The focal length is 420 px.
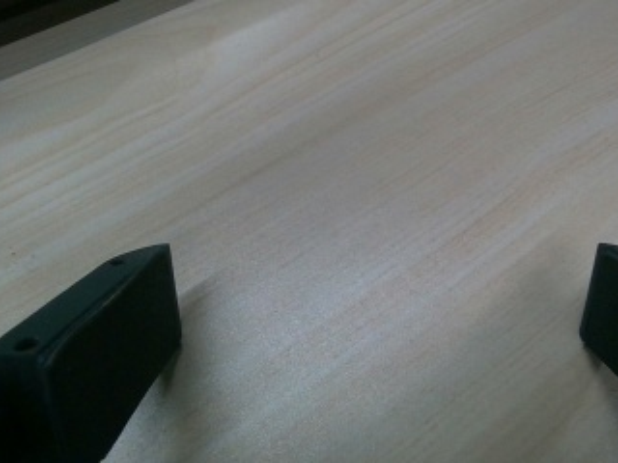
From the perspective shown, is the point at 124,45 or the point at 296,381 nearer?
the point at 296,381

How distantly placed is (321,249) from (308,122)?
57 millimetres

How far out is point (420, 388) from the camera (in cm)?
12.3

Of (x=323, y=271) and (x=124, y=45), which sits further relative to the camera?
(x=124, y=45)

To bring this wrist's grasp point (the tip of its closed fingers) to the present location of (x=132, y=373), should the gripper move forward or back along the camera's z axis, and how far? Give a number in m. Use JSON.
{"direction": "back", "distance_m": 0.024}

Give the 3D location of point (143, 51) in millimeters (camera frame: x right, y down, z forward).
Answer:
(-75, -83, 195)

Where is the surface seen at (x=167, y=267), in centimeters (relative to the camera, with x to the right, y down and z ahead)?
(-3.4, 0.9, 10.3)

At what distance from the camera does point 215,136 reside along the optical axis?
0.549 ft

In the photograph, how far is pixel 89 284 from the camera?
84 millimetres

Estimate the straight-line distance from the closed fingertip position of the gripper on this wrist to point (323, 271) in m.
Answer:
0.032

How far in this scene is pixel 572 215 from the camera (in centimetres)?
14.5

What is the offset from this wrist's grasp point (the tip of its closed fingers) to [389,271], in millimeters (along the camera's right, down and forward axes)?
(9, 7, 27)

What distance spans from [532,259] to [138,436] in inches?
5.30

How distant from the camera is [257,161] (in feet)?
0.536

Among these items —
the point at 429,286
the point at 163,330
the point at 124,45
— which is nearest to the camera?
the point at 163,330

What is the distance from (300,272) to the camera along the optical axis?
14.0cm

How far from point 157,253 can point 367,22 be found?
152mm

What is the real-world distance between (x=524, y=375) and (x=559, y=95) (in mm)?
119

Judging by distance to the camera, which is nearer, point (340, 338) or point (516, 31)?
point (340, 338)

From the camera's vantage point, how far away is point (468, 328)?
130 millimetres

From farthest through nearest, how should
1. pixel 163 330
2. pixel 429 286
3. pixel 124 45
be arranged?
1. pixel 124 45
2. pixel 429 286
3. pixel 163 330

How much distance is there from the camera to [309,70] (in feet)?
0.591

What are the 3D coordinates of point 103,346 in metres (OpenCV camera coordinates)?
(-0.037, 0.021, 0.078)

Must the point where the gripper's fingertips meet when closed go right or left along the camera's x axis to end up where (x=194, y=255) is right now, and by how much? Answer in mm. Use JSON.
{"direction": "left", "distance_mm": 57}

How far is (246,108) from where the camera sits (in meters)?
0.172

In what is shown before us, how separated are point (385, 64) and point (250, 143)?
0.069 meters

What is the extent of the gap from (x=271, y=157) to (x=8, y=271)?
0.101 m
